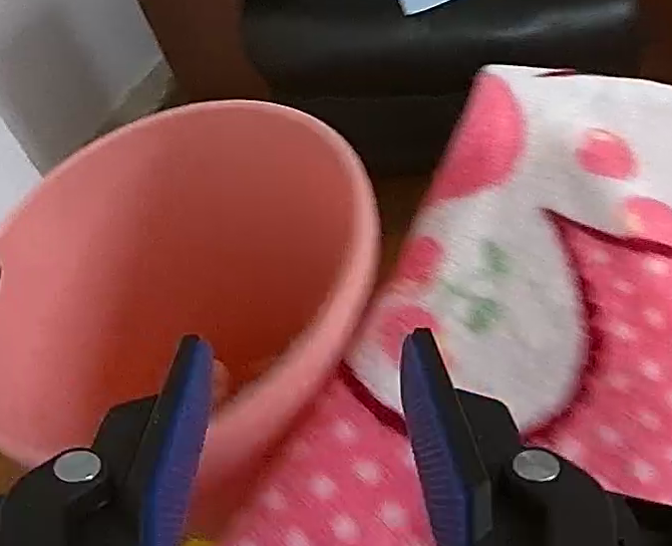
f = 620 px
(1) Checking: how far is the spot at pixel (635,117) from my camera right now? Round it.
Solution: 28 cm
(2) Is the separation between the spot at pixel (243,248) and the camera under 20 cm? Yes or no?
Solution: No
(3) Please tell me the depth of the spot at pixel (439,240) as seen from the camera. Round it.
Solution: 27 cm
